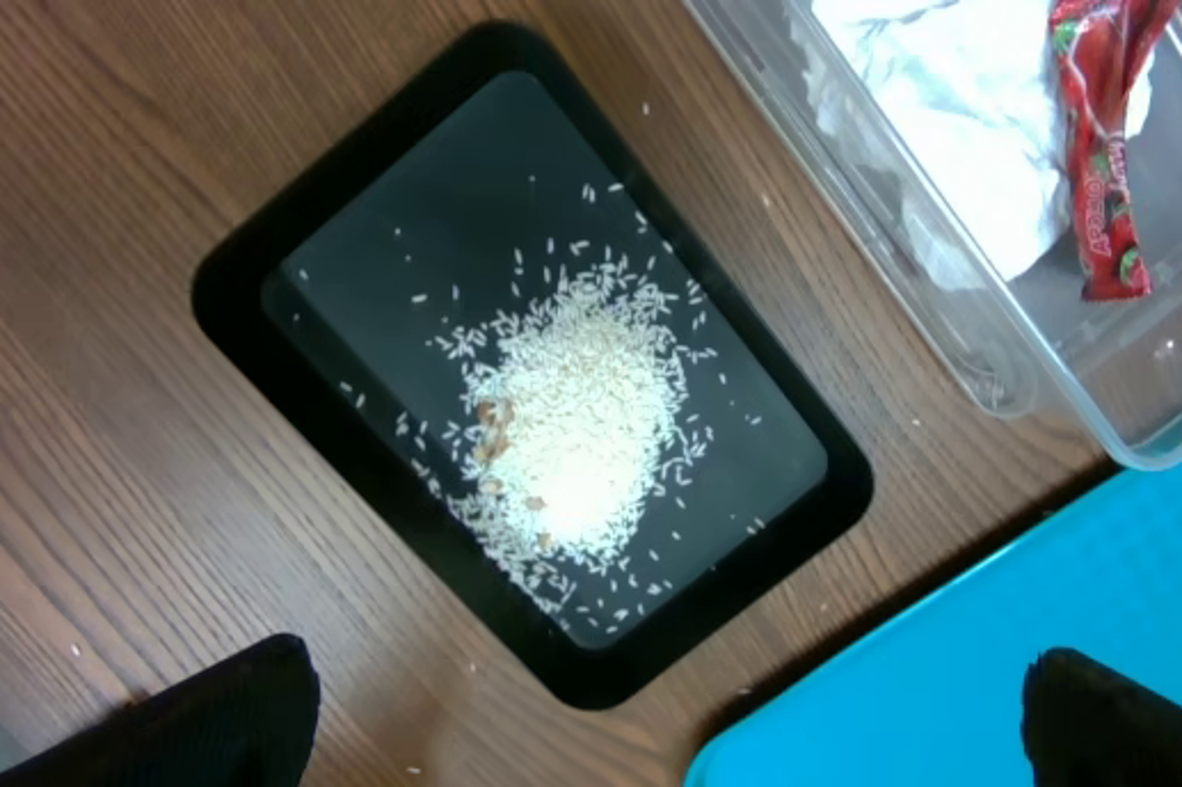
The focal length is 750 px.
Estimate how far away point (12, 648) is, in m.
0.372
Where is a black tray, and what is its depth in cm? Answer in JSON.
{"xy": [440, 195], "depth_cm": 34.2}
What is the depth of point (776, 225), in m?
0.357
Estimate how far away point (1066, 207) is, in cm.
34.4
